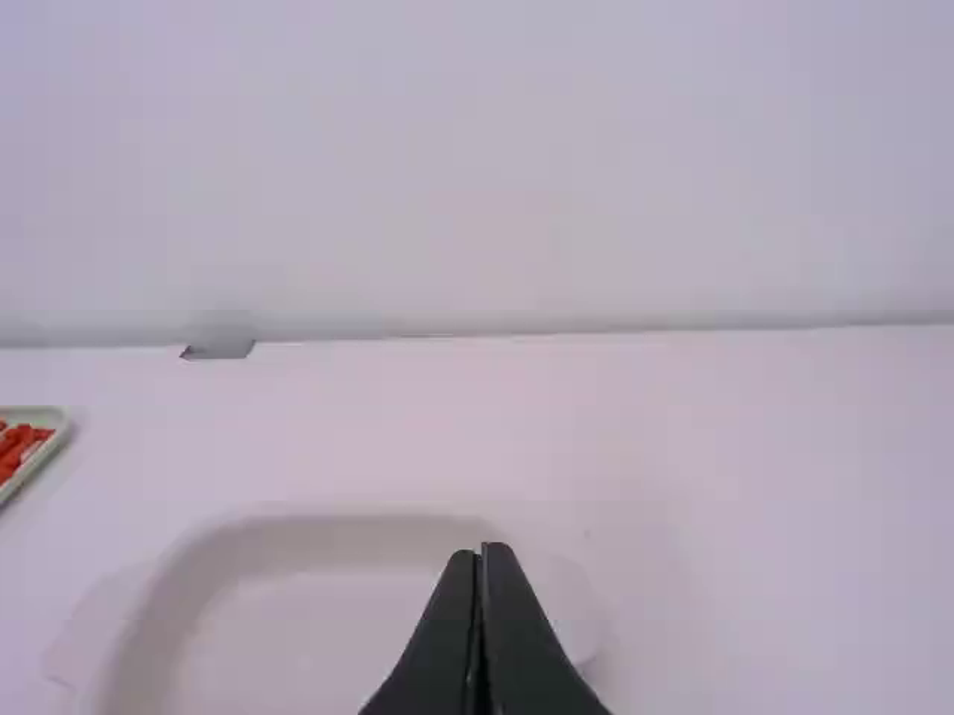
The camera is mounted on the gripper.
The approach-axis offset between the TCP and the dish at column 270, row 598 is 0.160 m.
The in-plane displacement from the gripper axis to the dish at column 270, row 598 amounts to 0.116 m to the left and 0.182 m down.
